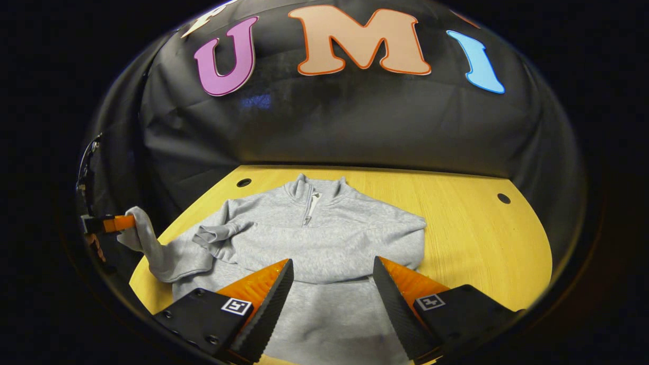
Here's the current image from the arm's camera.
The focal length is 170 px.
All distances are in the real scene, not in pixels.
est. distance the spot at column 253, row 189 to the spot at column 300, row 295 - 410 millimeters
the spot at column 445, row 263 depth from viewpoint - 212 millimeters
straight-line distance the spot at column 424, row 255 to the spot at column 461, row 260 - 81 millimeters
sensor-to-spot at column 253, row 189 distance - 521 millimeters
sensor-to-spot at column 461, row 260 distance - 204 millimeters
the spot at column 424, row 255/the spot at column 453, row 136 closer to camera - the spot at column 424, row 255
